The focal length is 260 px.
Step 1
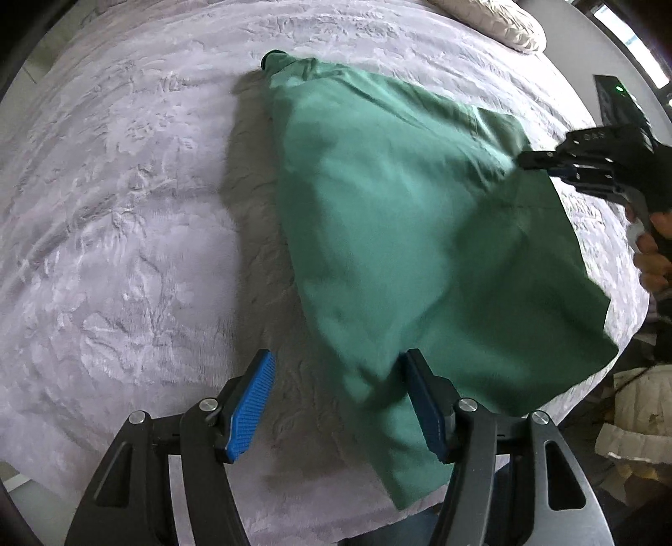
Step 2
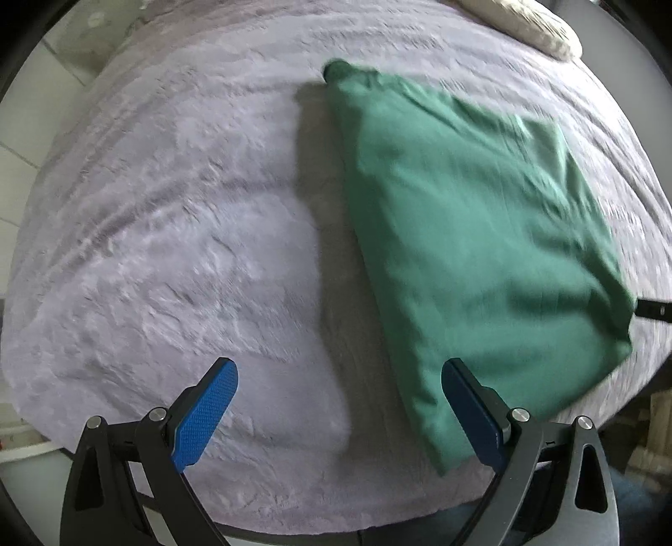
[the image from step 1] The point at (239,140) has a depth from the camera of 7 inches.
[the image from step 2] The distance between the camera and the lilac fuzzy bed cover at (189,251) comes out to 8 inches.
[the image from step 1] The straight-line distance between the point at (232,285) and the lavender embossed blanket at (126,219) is 5 inches.
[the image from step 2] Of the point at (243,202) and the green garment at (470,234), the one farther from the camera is the point at (243,202).
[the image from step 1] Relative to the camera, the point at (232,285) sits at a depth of 7 inches.
